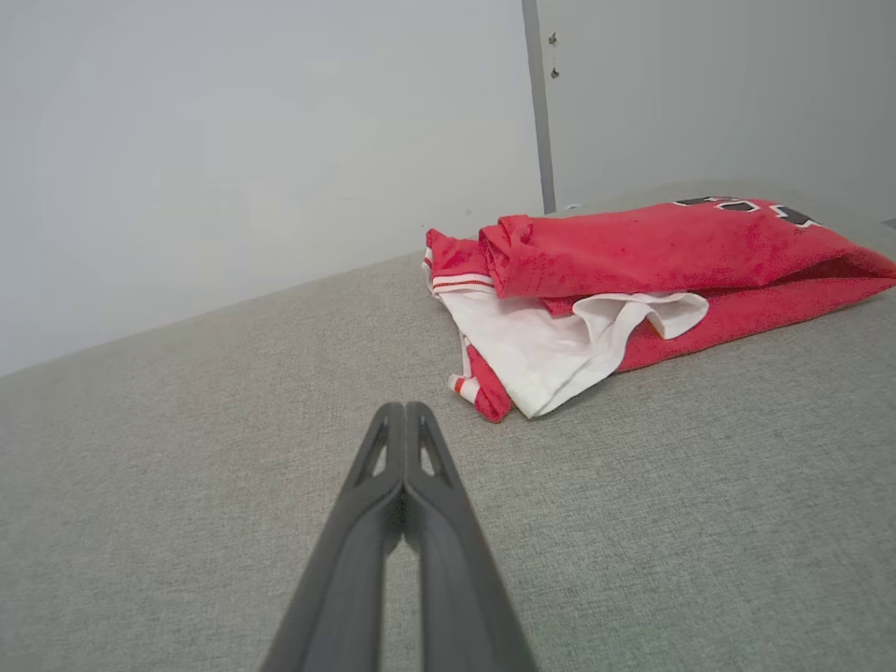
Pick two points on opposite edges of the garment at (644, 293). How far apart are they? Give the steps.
True span ≈ 22.3 cm
Edge pixels: (458, 327), (873, 252)
Apparent span = √((873 − 458)² + (327 − 252)²) = 422 px
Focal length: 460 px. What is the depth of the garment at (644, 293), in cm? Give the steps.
Distance = focal length × true span ÷ apparent span = 460 × 22.3 ÷ 422 = 24.3 cm
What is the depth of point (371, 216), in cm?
62.3
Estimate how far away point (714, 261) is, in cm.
25.3
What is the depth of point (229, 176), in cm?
58.3
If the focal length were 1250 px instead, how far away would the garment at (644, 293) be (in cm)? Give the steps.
Distance = focal length × true span ÷ apparent span = 1250 × 22.3 ÷ 422 = 66.1 cm
